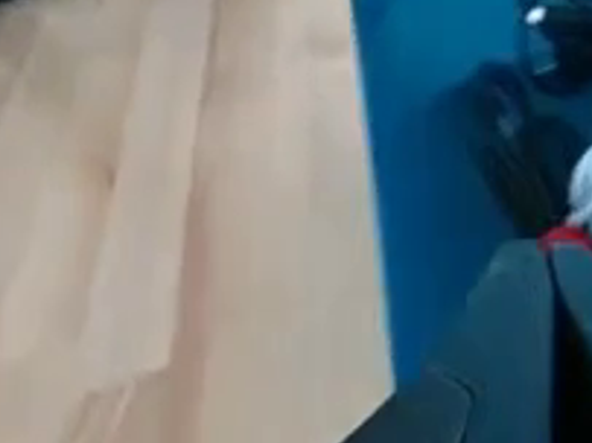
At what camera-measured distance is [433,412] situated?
0.067 meters

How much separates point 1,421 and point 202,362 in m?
0.090

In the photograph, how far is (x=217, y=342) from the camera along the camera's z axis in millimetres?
391

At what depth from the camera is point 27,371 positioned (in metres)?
0.432

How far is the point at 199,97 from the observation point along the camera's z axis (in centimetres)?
53.1

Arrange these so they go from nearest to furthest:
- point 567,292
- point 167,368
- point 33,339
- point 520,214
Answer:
1. point 567,292
2. point 520,214
3. point 167,368
4. point 33,339

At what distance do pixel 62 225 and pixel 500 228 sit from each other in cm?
24.0

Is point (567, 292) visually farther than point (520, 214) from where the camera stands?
No

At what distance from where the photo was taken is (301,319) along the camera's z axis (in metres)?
0.378

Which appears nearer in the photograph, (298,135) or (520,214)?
(520,214)

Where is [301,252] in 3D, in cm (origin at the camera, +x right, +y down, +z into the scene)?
(0.4, 1.2, 40.5)

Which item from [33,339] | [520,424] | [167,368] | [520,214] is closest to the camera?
[520,424]

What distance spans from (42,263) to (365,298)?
0.188m

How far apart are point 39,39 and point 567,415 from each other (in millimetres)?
644

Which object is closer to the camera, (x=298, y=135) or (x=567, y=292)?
(x=567, y=292)

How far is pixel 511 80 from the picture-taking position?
1.257 feet

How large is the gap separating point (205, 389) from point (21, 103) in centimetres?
31.3

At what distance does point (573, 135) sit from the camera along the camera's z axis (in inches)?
14.58

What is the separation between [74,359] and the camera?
16.69 inches

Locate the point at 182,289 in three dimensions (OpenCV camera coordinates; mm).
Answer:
(-46, 28, 424)

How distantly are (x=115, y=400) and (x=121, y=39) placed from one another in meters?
0.301

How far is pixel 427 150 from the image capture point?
0.412 meters

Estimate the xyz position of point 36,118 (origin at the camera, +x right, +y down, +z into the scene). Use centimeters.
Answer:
(-15.2, -6.4, 59.7)
